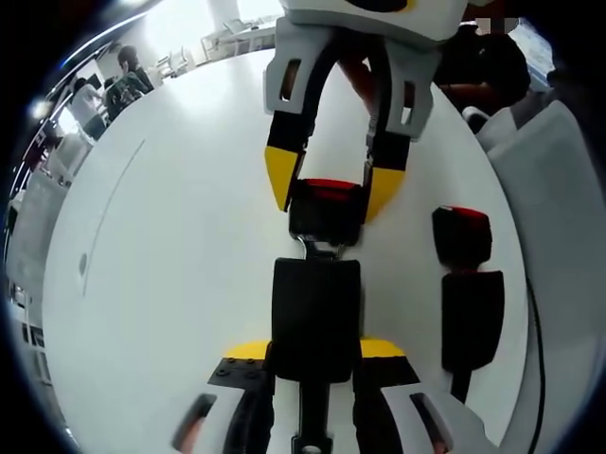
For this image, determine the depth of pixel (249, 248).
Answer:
0.151 meters
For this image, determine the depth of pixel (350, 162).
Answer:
0.178 meters
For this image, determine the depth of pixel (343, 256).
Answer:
0.146 meters
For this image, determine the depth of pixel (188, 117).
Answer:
0.236 meters
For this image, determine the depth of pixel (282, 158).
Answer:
0.115 meters
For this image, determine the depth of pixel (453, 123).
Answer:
0.211 meters
